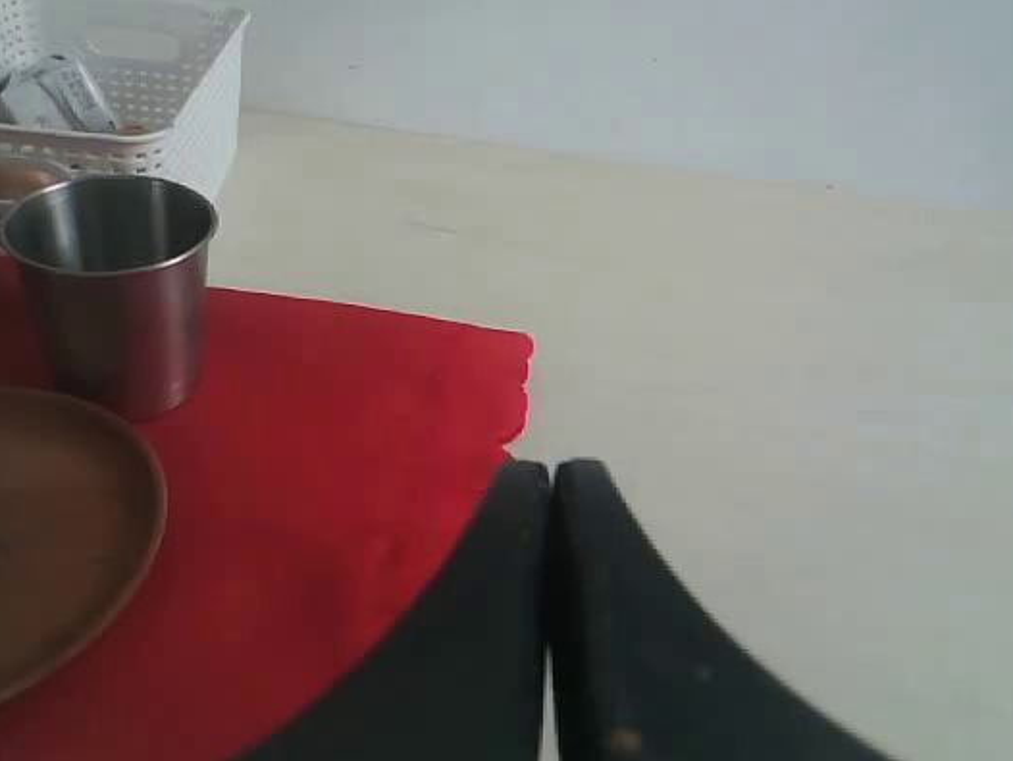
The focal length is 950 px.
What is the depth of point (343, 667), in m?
0.305
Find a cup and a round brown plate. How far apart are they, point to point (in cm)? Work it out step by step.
Cup: pixel (110, 249), depth ≈ 40.9 cm
Round brown plate: pixel (51, 496), depth ≈ 34.3 cm
Difference across the image ≈ 9.0 cm
Depth difference = 40.9 − 34.3 = 6.6 cm
Distance = √(difference across the image² + depth difference²) = √(9.0² + 6.6²) = 11.2 cm
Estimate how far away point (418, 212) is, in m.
0.596
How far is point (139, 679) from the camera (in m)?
0.290
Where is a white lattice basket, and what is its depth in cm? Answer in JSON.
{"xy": [160, 56], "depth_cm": 61.5}
